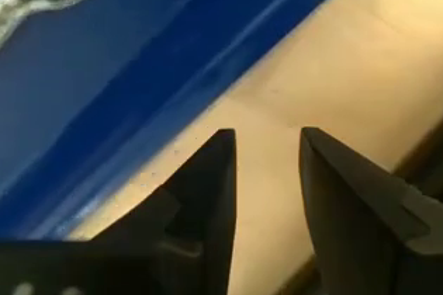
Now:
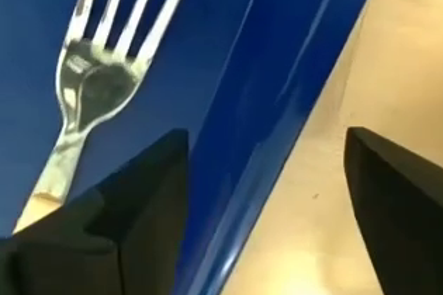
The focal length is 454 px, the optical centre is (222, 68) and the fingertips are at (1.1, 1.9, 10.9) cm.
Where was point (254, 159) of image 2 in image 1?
[170, 105]
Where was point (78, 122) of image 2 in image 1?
out of view
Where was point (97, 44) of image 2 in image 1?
out of view
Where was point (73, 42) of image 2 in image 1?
out of view
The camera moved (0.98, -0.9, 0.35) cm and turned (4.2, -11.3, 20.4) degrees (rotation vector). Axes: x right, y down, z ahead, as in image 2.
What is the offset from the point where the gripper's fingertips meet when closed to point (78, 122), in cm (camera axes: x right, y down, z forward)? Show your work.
In image 1: out of view, so can't triangulate
Estimated depth ≈ 13.4 cm
Right of the camera = (x − centre x) × depth / focal length = (78 − 222) × 13.4 / 454 = -4.3 cm
Down from the camera = (y − centre y) × depth / focal length = (122 − 68) × 13.4 / 454 = 1.6 cm
Offset = (right, down, depth) − fingertips = (-4.3, 1.6, 13.4) − (1.1, 1.9, 10.9) = (-5.4, -0.3, 2.5) cm
If I closed now, would that point be between the fingertips? no
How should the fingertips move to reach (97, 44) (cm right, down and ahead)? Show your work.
In image 1: out of view, so can't triangulate
Estimated depth ≈ 12.9 cm
Right of the camera = (x − centre x) × depth / focal length = (97 − 222) × 12.9 / 454 = -3.6 cm
Down from the camera = (y − centre y) × depth / focal length = (44 − 68) × 12.9 / 454 = -0.7 cm
Offset = (right, down, depth) − fingertips = (-3.6, -0.7, 12.9) − (1.1, 1.9, 10.9) = (-4.7, -2.6, 2.0) cm
If I closed now, would that point be between the fingertips? no
